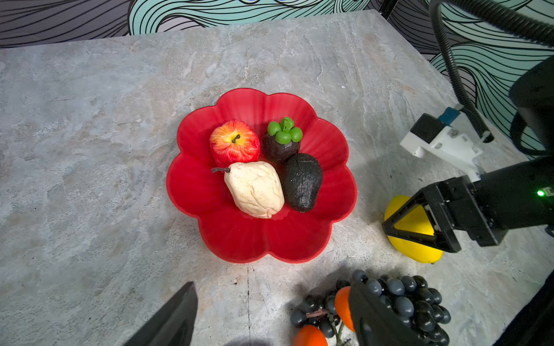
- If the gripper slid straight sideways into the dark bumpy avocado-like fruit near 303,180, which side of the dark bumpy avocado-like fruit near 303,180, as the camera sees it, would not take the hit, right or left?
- Right.
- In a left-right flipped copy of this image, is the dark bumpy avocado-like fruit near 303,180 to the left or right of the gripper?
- Left.
